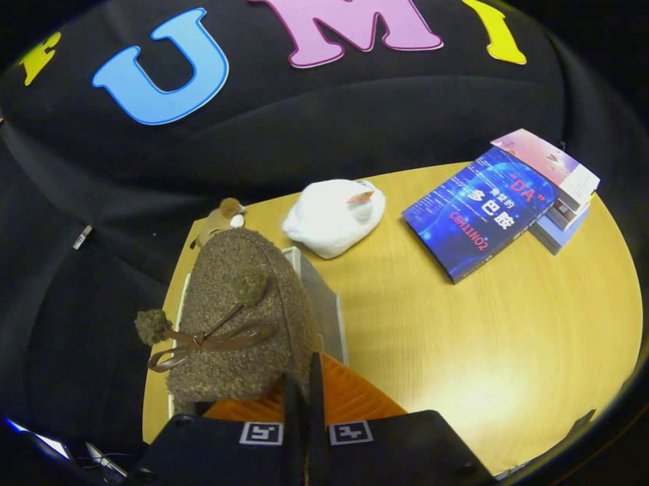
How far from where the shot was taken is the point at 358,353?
357 mm

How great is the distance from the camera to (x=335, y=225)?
0.41 m

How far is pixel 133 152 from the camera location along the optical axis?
1.720ft

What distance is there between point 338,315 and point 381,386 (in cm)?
15.1

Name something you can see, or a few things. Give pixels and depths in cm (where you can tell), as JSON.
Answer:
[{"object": "wooden table", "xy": [486, 353], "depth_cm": 28.3}, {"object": "brown fuzzy shoe", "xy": [237, 314], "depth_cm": 12.1}, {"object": "white storage box", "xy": [325, 302]}, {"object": "orange ribbed sole", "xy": [358, 403], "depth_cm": 8.1}, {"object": "blue book", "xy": [482, 213], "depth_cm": 36.4}, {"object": "white crumpled bag", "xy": [334, 217], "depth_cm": 40.5}]

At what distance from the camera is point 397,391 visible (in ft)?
0.97

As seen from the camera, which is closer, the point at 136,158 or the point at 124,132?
the point at 124,132

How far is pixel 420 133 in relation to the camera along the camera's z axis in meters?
0.56

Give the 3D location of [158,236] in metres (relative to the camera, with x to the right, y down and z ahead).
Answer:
(-0.624, -0.035, 0.820)

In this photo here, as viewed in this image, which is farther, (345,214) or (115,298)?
(115,298)

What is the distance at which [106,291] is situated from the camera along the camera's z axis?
650 millimetres

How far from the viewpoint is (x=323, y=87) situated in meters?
0.45

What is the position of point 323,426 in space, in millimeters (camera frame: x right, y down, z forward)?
(1, 70, 64)

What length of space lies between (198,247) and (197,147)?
323 mm

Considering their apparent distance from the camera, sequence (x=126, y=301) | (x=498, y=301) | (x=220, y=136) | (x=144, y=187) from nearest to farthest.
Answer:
1. (x=498, y=301)
2. (x=220, y=136)
3. (x=144, y=187)
4. (x=126, y=301)

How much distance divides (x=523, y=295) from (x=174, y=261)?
1087 millimetres

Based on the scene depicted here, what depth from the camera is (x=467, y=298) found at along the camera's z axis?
0.35 m

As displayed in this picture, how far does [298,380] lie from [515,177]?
1.583ft
